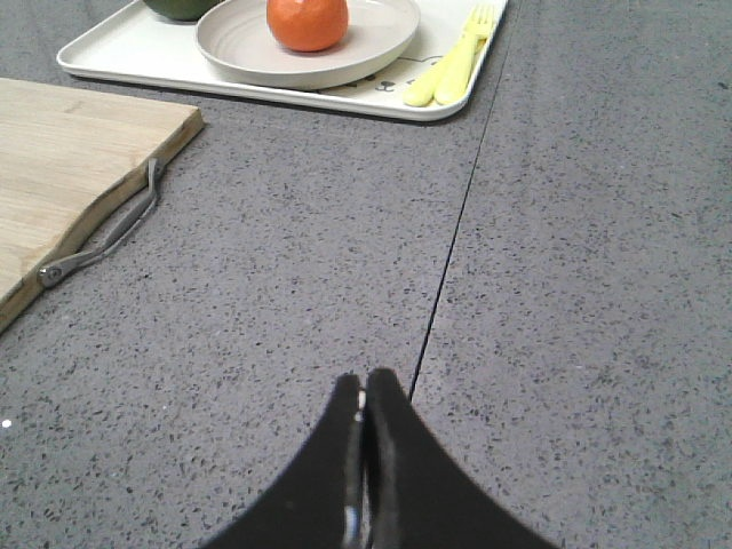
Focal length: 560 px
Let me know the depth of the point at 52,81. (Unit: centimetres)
50.7 cm
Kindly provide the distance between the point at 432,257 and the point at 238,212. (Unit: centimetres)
13.1 cm
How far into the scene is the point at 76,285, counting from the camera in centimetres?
32.6 cm
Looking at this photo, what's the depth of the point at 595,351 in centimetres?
27.6 cm
